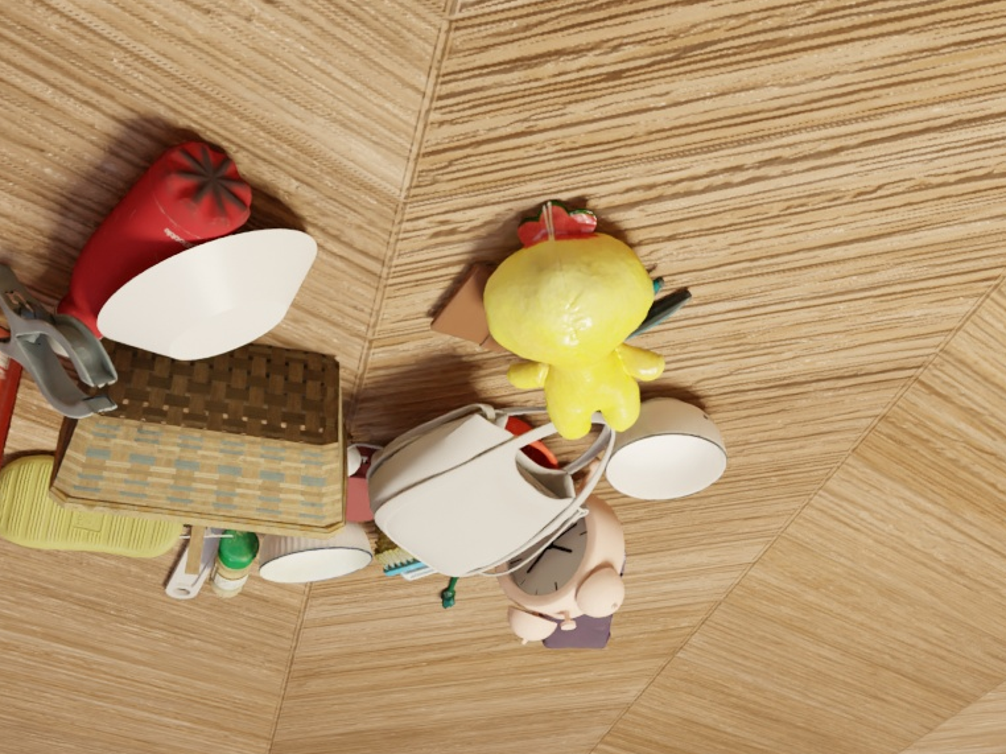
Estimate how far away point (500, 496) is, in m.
1.063
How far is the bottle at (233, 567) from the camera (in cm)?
130.1
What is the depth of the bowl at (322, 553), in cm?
126.3
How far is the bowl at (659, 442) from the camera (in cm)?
113.9
